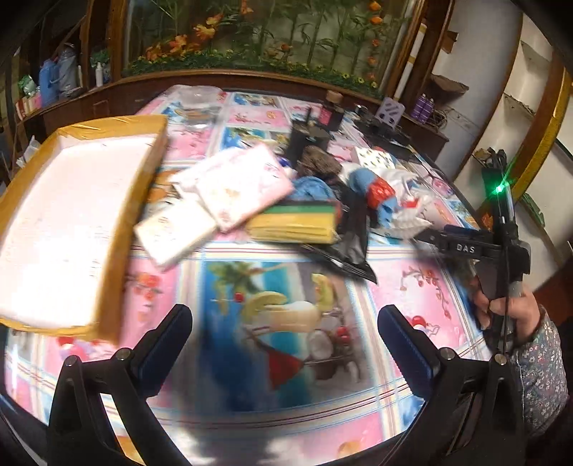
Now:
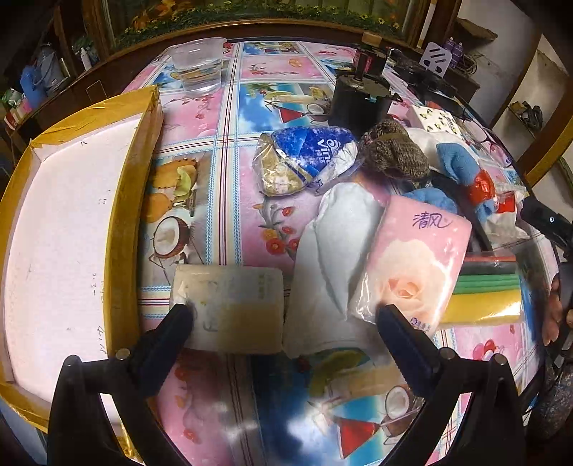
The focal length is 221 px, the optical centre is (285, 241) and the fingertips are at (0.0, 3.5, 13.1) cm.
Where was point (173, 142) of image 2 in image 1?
[172, 158]
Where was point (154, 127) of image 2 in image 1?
[162, 146]
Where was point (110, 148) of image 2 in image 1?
[125, 153]
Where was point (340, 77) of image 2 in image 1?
[291, 126]
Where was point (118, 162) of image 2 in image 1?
[131, 163]
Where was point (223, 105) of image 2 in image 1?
[211, 140]
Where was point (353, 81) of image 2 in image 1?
[301, 127]
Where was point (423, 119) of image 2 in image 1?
[361, 157]
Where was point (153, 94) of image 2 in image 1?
[164, 121]
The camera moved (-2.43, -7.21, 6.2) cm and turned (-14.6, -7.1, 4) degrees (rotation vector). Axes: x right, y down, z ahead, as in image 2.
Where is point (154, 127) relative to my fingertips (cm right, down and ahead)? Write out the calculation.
Match in image 1: (162, 146)
Lens distortion: large, but it mostly cancels out here
With the camera's turn undone = (162, 146) rotated by (14.6, 7.1, -4) degrees = (172, 88)
Shift in y = 88 - 127 = -39 px
Pixels from centre = 88 - 241 = -153 px
Depth = (focal length · move down - pixels from centre · move ahead) / shift = (221 · (-7.21) - (-153) · 6.2) / (-39) = (-1593.41 - (-948.6)) / (-39) = -644.81 / (-39) = 16.5 cm
Right of the camera ≈ -12.7 cm
Down from the camera ≈ -11.0 cm
Offset = (right, down, depth) - fingertips = (-12.7, -11.0, 16.5) - (0.0, 3.5, 13.1) = (-12.7, -14.5, 3.4) cm
Would closing now pinch that exact spot? no
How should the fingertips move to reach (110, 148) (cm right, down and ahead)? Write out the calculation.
Match in image 1: (125, 153)
Lens distortion: too large to triangulate
Depth ≈ 16.8 cm
Right of the camera ≈ -19.1 cm
Down from the camera ≈ -10.2 cm
Offset = (right, down, depth) - fingertips = (-19.1, -10.2, 16.8) - (0.0, 3.5, 13.1) = (-19.1, -13.7, 3.7) cm
Would closing now pinch that exact spot? no
